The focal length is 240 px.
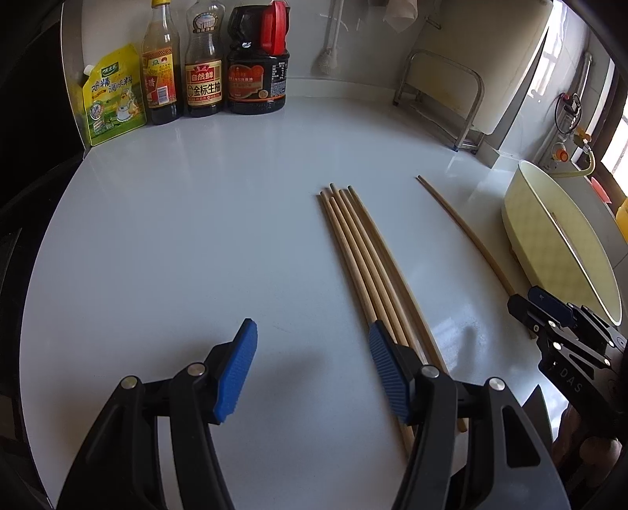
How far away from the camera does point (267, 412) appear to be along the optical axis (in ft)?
0.385

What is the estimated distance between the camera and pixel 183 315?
142 millimetres

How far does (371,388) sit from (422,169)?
0.284 meters

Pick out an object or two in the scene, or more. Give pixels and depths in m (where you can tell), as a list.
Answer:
- white table (177,235): 0.178 m
- yellow seasoning pouch (112,98)
- metal rack (442,94): 0.339 m
- back wall stand sauce bottles (204,67)

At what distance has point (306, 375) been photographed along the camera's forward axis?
0.133 m

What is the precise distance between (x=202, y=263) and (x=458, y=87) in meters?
0.501

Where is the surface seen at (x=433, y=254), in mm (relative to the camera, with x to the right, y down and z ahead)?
(112, -8, 203)

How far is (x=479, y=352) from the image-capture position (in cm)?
15.1

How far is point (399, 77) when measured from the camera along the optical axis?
1.357 feet

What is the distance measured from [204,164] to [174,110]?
0.189 metres

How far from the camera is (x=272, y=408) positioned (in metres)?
0.119

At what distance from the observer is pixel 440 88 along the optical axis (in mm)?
336

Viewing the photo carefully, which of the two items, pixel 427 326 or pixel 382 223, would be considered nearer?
pixel 427 326

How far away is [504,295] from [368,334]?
165 millimetres

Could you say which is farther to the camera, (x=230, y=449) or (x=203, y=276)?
(x=203, y=276)

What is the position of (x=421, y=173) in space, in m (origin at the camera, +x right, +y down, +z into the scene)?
(0.145, -0.120, 0.283)

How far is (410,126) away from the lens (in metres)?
0.386

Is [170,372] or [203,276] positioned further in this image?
[203,276]
